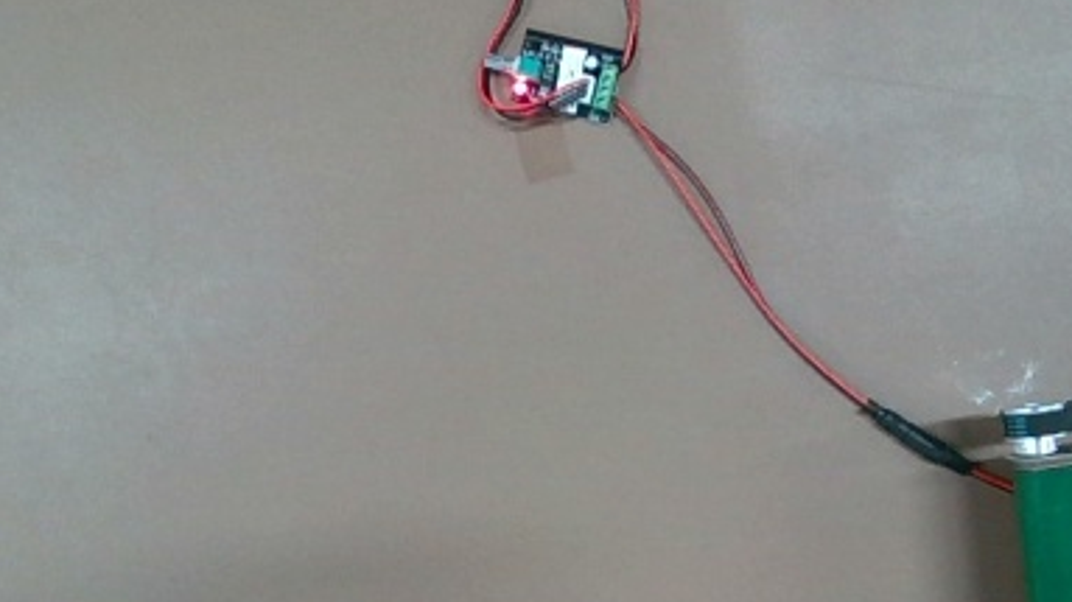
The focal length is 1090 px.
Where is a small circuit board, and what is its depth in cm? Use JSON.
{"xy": [555, 65], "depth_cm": 51.9}
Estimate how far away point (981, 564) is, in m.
0.535
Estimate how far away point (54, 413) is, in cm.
56.7
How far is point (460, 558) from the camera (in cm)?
55.7
